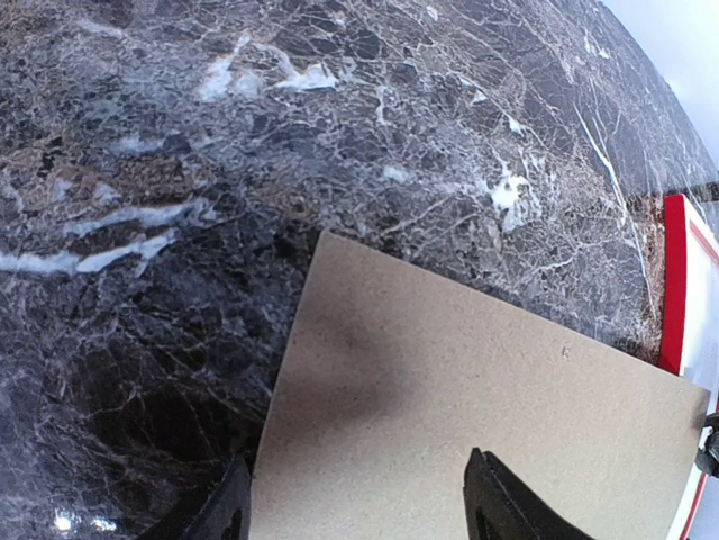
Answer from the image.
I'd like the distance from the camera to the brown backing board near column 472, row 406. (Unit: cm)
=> 12.7 cm.
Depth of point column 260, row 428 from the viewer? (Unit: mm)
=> 99 mm.
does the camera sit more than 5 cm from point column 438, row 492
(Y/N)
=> Y.
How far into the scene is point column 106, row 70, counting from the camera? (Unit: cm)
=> 8.3 cm.
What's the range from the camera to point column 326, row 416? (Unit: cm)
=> 10.6 cm.
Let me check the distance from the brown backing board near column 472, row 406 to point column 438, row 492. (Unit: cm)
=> 3.4 cm.
